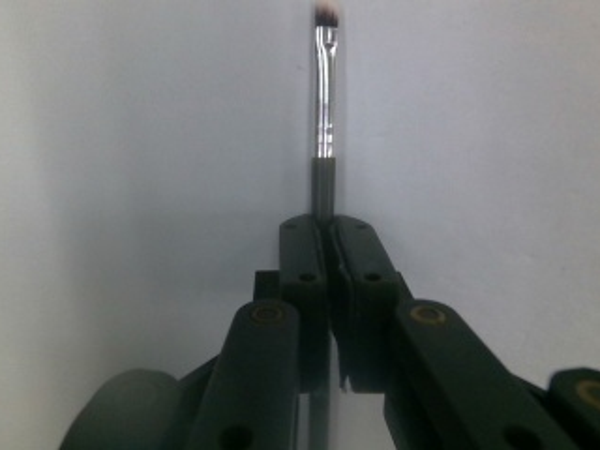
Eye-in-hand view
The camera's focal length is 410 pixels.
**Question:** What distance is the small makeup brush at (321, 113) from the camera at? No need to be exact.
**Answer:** 10 centimeters

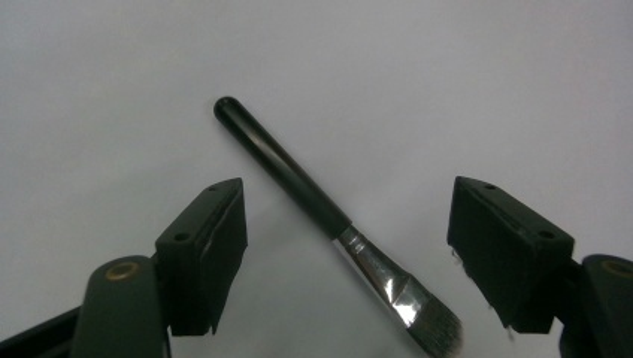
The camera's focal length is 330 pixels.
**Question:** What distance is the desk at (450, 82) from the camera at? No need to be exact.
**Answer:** 17 centimeters

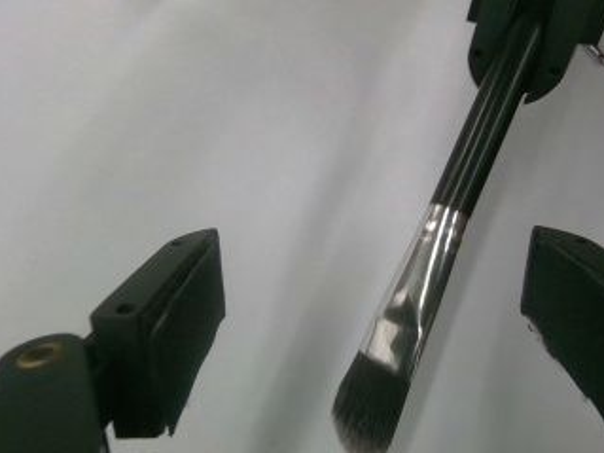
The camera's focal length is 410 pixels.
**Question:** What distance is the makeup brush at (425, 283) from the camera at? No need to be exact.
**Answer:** 11 centimeters

